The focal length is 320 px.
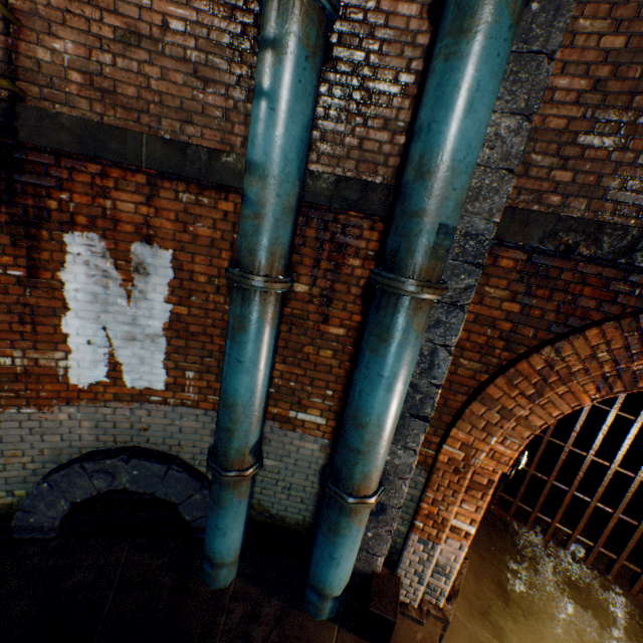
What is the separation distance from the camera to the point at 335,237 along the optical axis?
3117 mm

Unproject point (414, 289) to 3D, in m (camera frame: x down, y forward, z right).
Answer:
(-0.24, 2.46, 0.71)

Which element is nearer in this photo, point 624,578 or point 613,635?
point 613,635

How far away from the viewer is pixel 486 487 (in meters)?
3.42

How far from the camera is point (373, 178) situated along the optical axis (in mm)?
2939

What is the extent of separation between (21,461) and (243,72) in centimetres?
457

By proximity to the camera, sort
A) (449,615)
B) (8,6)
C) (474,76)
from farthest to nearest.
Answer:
(449,615), (8,6), (474,76)

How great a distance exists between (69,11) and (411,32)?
2.67 meters

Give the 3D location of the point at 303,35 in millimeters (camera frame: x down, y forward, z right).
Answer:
(-1950, 2193, -120)

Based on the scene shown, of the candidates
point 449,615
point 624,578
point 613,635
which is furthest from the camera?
point 624,578

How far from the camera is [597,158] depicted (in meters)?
2.51

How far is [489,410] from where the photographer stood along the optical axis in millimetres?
3062

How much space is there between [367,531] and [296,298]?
2823 millimetres

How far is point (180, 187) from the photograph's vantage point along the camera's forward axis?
297cm

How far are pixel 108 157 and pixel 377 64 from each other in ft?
7.88

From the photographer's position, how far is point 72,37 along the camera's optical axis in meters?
2.52

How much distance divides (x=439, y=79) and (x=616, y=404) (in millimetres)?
5390

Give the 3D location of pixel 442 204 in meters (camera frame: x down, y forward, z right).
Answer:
(-0.85, 2.34, 0.88)

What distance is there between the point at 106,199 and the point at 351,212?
2.23m

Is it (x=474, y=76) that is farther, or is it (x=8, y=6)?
(x=8, y=6)

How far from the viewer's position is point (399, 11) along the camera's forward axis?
258cm

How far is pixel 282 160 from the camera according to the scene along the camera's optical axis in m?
2.41

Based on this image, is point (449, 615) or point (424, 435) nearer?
point (424, 435)
